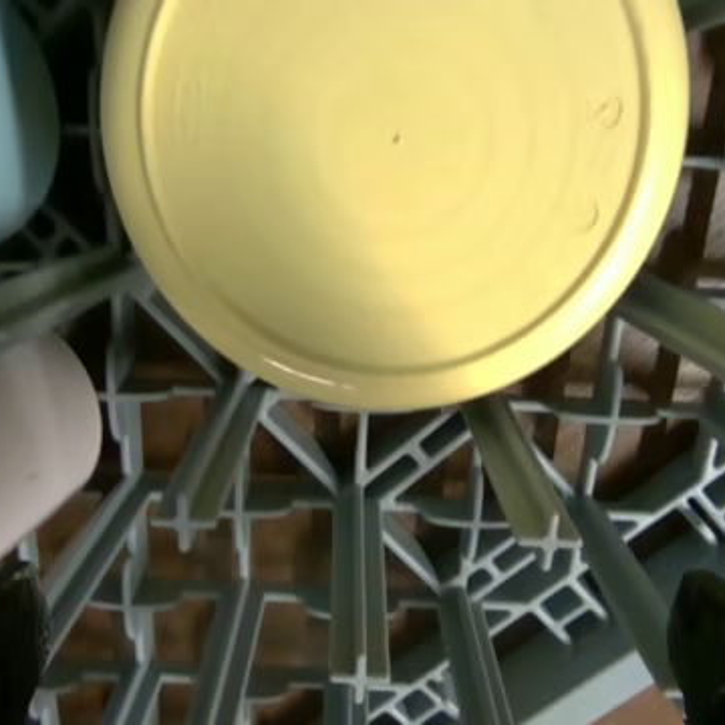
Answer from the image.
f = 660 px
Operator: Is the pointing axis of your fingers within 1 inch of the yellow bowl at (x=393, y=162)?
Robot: No
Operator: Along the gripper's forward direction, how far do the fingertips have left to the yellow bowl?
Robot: About 1.6 inches
